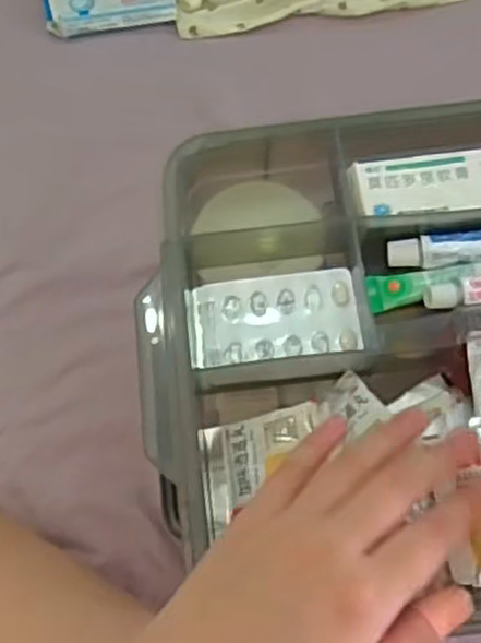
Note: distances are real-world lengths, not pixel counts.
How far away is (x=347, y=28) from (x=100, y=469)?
1.416ft

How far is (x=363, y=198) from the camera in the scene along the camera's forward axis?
42.4 centimetres

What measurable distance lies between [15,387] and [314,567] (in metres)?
0.327

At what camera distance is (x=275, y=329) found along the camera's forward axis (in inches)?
16.43

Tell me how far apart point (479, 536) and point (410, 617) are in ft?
0.192

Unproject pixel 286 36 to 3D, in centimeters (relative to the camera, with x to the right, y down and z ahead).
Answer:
(4.0, -25.0, 69.2)

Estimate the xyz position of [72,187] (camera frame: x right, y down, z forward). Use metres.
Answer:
(-0.132, -0.106, 0.624)

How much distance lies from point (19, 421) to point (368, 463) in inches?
12.18

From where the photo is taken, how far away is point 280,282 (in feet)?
1.395

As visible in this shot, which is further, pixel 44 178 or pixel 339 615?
pixel 44 178

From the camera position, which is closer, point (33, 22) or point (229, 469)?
point (229, 469)

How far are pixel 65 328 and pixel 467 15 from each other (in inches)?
17.95

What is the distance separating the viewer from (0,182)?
0.616 metres

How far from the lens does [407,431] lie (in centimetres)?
34.3

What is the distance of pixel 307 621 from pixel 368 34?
0.551 m

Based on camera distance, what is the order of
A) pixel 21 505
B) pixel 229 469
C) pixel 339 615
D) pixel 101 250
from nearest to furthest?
pixel 339 615
pixel 229 469
pixel 21 505
pixel 101 250

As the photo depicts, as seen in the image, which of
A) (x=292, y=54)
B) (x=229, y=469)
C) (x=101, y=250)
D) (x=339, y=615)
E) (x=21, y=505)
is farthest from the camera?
(x=292, y=54)

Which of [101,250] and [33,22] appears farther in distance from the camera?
[33,22]

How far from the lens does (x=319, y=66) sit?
2.233 ft

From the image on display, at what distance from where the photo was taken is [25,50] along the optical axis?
2.213 feet

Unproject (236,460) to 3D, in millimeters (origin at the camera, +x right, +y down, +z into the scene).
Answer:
(-2, 67, 388)

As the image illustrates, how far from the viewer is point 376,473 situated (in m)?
0.326

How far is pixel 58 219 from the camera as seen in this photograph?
0.611 m
